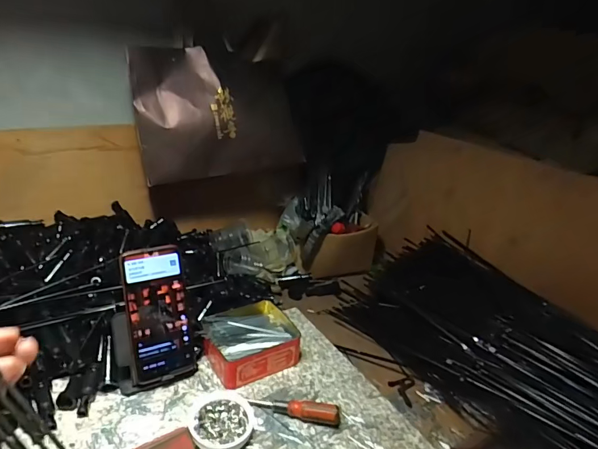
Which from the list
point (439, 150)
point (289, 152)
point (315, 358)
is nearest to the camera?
point (315, 358)

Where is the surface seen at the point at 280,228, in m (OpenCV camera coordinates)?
(-0.041, 0.009, 0.873)

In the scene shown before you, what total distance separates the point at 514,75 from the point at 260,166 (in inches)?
25.93

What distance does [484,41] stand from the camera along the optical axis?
1053 mm

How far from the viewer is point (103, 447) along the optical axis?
0.444 metres

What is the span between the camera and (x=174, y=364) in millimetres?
531

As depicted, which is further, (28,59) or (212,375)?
(28,59)

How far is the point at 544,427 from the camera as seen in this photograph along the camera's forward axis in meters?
0.534

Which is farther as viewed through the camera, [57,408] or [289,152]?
[289,152]

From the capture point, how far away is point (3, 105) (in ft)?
2.904

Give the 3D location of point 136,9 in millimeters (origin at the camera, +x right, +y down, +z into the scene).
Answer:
(-399, -525, 971)

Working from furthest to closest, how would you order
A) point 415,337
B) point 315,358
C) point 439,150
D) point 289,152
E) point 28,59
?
1. point 28,59
2. point 439,150
3. point 289,152
4. point 415,337
5. point 315,358

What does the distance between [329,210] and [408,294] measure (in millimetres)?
217

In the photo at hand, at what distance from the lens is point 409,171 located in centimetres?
89.4

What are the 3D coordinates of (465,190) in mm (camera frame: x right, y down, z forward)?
(310, -63, 801)

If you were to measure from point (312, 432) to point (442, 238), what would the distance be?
47.4 cm

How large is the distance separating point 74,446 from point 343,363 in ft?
1.187

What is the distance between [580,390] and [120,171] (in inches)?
29.70

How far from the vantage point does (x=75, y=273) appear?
0.587 m

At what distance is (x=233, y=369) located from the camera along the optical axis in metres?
0.529

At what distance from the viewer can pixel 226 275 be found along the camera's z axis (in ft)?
2.464

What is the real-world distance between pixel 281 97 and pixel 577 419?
0.670 metres

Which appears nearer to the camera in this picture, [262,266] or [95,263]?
[95,263]
